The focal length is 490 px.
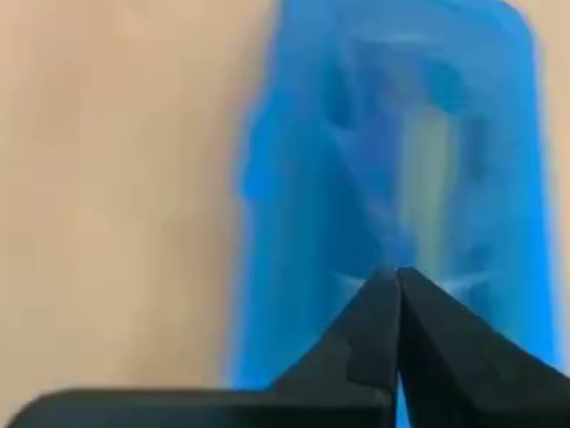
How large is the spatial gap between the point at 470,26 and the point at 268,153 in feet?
0.546

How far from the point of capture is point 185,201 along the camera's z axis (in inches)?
8.71

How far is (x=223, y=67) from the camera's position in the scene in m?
0.244

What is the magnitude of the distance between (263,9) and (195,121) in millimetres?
76

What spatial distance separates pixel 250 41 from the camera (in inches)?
9.93

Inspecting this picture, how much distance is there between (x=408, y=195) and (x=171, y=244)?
12.3 centimetres

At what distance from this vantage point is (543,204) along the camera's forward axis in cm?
28.1

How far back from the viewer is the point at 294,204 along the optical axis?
233 mm

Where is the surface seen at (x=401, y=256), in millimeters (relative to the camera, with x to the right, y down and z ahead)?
(59, 21, 245)

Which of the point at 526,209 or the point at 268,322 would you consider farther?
the point at 526,209

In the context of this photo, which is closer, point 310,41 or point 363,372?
point 363,372

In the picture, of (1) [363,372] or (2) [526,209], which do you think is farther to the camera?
(2) [526,209]

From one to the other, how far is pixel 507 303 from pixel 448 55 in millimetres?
151

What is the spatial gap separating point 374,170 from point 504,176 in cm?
8.7

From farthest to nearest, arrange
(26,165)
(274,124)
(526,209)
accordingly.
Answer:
(526,209) → (274,124) → (26,165)

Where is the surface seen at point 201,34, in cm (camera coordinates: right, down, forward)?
(-4.0, -8.8, 24.6)

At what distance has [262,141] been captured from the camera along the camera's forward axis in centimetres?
23.8

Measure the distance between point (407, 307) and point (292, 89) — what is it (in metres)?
0.184

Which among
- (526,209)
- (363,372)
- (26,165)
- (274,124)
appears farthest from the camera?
(526,209)

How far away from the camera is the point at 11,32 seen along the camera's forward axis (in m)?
0.220

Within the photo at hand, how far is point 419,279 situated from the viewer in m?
0.094

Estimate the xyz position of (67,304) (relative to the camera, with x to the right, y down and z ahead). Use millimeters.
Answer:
(-82, 35, 198)

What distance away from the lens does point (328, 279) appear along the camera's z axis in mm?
229
